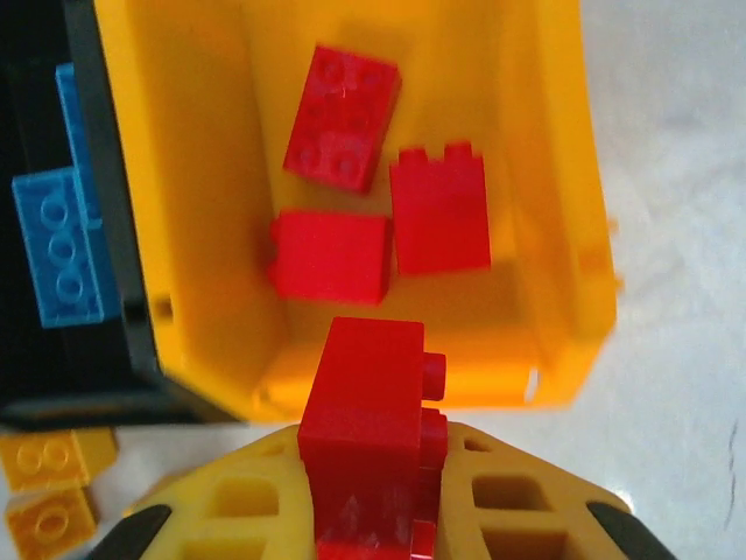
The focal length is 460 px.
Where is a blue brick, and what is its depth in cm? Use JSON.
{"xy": [68, 253], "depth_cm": 19.6}
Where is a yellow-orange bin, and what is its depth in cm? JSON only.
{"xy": [208, 75], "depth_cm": 15.6}
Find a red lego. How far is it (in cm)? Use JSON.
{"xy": [351, 90], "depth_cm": 16.8}
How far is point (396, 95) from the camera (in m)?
0.177
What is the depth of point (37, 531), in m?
0.223
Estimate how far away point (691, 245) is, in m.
0.172
